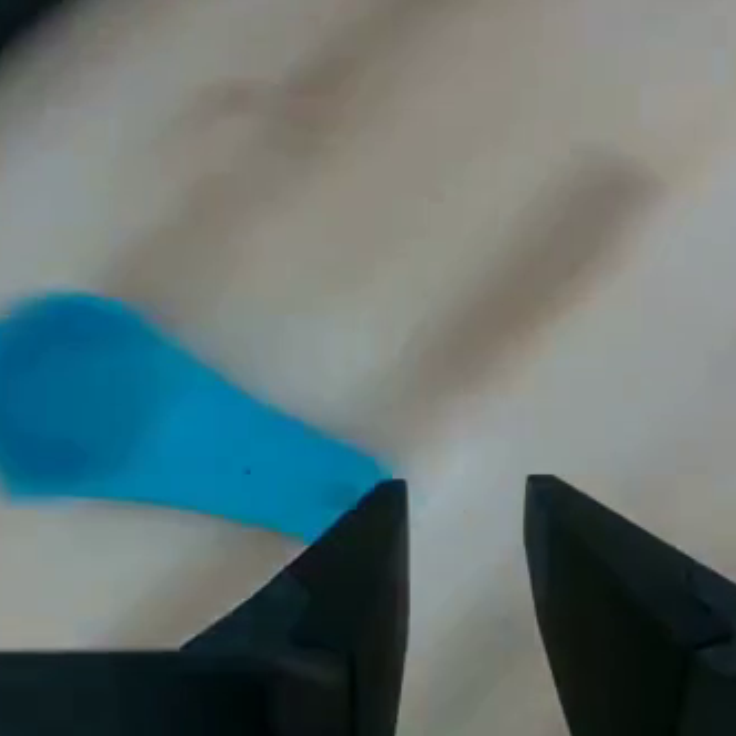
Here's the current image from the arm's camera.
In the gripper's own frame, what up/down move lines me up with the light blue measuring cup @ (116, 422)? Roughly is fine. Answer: Down: 3 centimeters.
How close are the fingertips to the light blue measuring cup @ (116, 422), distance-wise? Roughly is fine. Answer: 13 centimeters.
